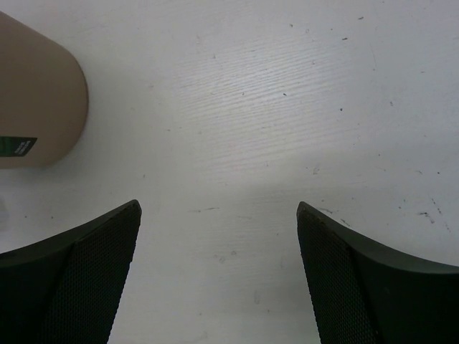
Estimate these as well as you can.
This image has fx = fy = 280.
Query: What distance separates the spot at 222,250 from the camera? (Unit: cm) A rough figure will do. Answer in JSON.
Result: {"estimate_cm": 30}
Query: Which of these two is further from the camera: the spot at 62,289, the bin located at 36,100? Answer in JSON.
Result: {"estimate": "bin located at 36,100"}
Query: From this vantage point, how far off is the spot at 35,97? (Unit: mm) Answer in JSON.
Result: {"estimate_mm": 253}
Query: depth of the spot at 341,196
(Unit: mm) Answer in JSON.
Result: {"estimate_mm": 264}
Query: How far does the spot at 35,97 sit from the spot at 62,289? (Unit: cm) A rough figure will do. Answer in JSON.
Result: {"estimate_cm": 24}
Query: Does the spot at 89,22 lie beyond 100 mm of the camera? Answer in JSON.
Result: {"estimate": true}
